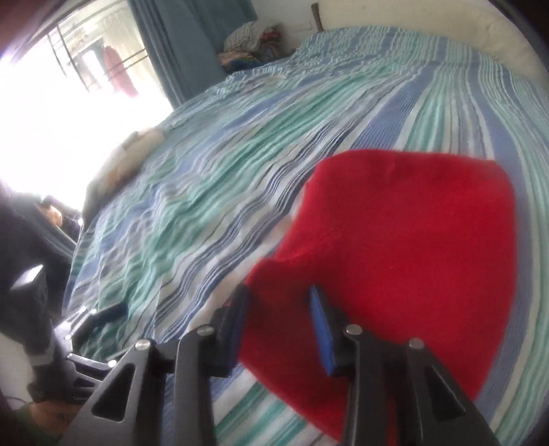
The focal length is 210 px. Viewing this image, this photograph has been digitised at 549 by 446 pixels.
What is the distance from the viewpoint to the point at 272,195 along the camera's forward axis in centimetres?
21.9

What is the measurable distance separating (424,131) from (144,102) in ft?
7.33

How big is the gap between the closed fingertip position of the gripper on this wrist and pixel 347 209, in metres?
0.07

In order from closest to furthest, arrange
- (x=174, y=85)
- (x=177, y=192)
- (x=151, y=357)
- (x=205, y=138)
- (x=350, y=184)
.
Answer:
(x=151, y=357) < (x=350, y=184) < (x=177, y=192) < (x=205, y=138) < (x=174, y=85)

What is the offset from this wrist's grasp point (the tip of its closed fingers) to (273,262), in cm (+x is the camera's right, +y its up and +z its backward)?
(-0.3, 2.0, -0.2)

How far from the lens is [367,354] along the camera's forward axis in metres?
0.06

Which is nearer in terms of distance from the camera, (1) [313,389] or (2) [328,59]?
(1) [313,389]

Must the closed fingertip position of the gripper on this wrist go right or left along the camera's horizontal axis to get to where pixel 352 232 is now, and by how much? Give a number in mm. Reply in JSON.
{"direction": "right", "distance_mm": 49}

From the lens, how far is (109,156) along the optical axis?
1.600ft

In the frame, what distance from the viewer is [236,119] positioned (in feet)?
1.36

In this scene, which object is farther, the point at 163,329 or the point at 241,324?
the point at 163,329

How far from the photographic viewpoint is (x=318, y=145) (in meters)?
0.25

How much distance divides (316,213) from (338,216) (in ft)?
0.05

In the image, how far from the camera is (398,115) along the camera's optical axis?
0.815 feet

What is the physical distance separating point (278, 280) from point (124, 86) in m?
2.74

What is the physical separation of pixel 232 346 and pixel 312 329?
5.0 centimetres

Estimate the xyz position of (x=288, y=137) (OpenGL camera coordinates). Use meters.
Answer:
(0.018, 0.145, -0.286)

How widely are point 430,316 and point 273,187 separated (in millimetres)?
190

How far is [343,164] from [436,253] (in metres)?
0.10

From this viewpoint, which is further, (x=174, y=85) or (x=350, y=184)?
(x=174, y=85)

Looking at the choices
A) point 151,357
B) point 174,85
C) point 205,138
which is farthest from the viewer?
point 174,85

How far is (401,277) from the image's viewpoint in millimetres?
109

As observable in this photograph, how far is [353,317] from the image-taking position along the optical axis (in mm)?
107

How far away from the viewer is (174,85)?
123.7 centimetres

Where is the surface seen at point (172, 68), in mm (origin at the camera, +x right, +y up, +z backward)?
(-834, 1336, -1135)

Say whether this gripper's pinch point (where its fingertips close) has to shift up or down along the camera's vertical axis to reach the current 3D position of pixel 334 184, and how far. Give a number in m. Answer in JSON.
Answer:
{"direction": "up", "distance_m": 0.076}

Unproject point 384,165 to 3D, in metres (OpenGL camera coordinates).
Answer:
(0.090, 0.058, -0.153)
